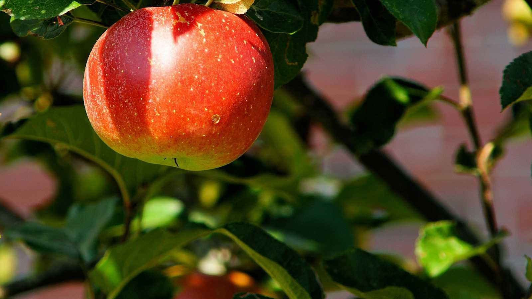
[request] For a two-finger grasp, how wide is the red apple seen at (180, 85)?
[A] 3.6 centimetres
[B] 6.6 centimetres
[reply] B
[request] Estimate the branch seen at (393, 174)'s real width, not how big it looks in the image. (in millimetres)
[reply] 12 millimetres
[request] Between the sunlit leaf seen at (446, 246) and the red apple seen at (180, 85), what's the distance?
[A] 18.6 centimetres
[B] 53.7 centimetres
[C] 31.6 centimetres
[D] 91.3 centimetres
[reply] A
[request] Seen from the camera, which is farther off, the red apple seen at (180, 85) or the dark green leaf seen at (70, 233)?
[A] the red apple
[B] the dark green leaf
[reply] B
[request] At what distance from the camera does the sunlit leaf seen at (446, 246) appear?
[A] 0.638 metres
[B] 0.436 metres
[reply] B
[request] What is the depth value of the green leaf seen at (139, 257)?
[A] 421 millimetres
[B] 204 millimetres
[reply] A
